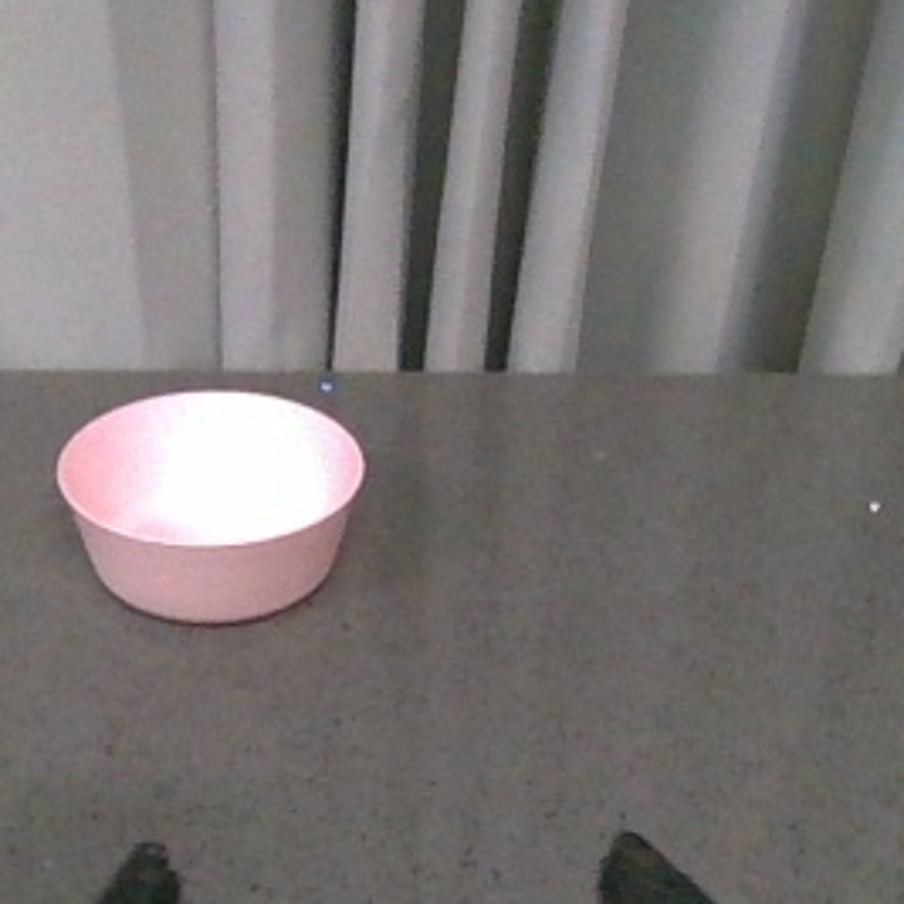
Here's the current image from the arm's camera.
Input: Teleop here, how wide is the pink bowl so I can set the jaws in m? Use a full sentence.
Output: To fit around the pink bowl, the fingers should spread 0.111 metres.
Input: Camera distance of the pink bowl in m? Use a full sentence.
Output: The depth of the pink bowl is 0.592 metres.
